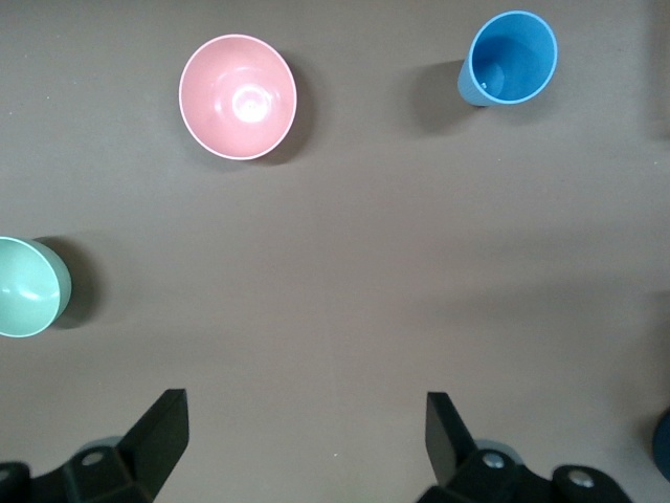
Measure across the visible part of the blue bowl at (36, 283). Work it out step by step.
True size ≈ 12.0 cm
Edges: (35, 242), (35, 333)
Apparent size = 333 − 242 = 91 px
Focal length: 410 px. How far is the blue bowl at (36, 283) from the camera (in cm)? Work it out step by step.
Depth = focal length × true size ÷ apparent size = 410 × 12.0 ÷ 91 = 54.1 cm
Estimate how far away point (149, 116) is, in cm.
51.6
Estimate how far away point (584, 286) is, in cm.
52.6
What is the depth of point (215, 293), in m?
0.558
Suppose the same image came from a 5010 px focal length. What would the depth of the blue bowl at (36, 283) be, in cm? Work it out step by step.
Depth = focal length × true size ÷ apparent size = 5010 × 12.0 ÷ 91 = 660.7 cm
